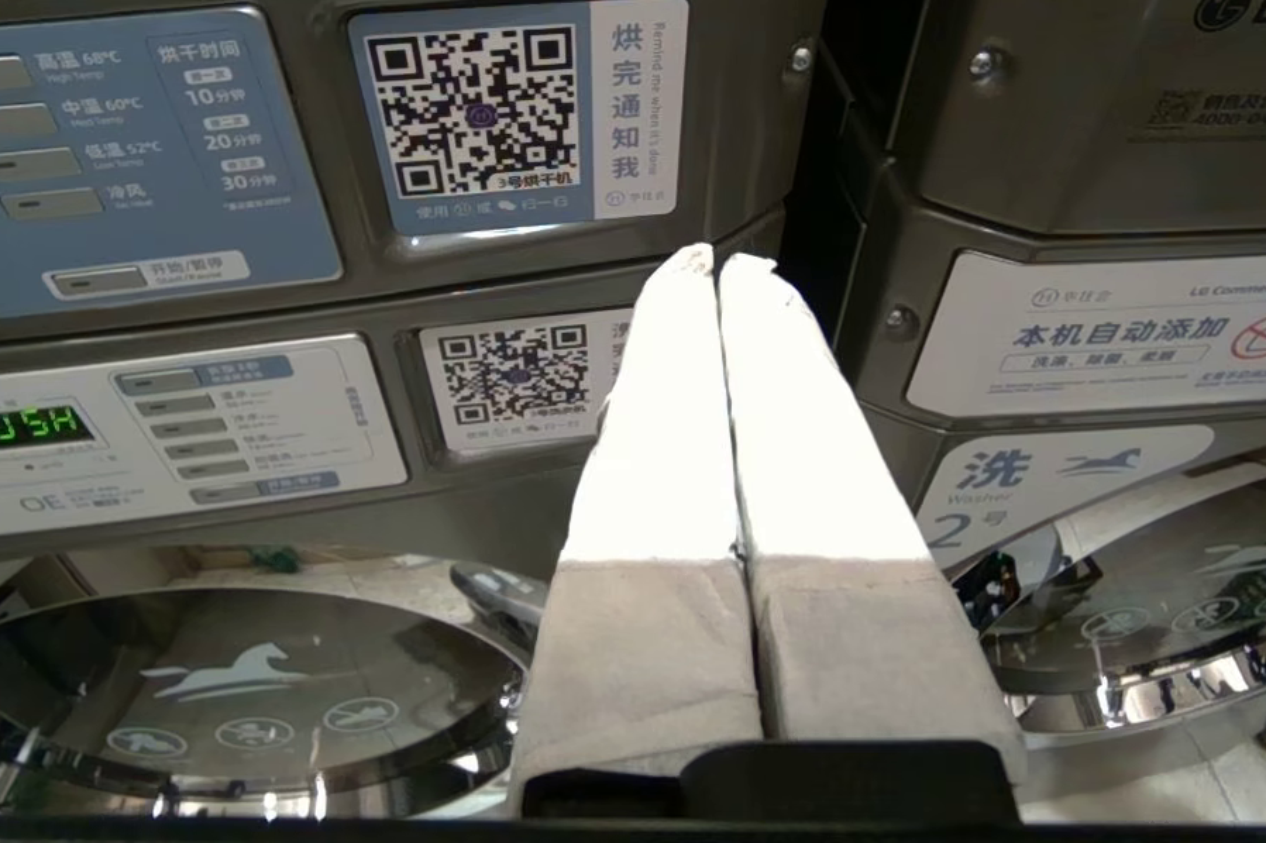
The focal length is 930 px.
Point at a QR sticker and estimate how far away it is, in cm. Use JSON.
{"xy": [477, 86], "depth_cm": 28.5}
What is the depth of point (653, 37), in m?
0.283
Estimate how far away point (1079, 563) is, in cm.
63.8
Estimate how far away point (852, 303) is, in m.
0.457
